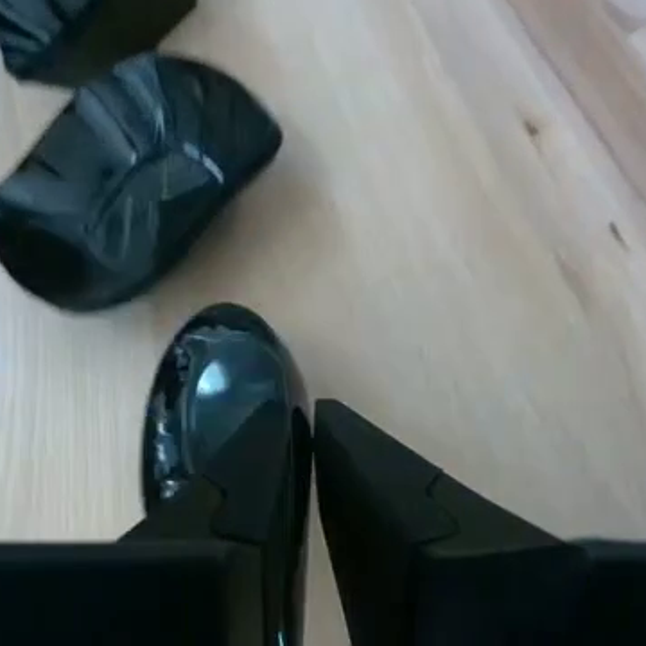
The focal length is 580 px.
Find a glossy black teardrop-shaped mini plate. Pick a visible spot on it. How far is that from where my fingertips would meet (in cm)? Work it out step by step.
Where the fingertips would meet: at (303, 430), depth ≈ 11.0 cm
Glossy black teardrop-shaped mini plate: at (164, 137), depth ≈ 16.1 cm
Ahead = object depth − fingertip depth = 16.1 − 11.0 = 5.1 cm
Right of the fingertips ≈ -3.4 cm
Down from the fingertips ≈ -7.2 cm
Distance = √(ahead² + right² + down²) = √(5.1² + (-3.4)² + (-7.2)²) = 9.5 cm
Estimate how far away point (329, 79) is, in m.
0.184
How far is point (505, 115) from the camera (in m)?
0.319
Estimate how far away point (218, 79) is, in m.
0.166
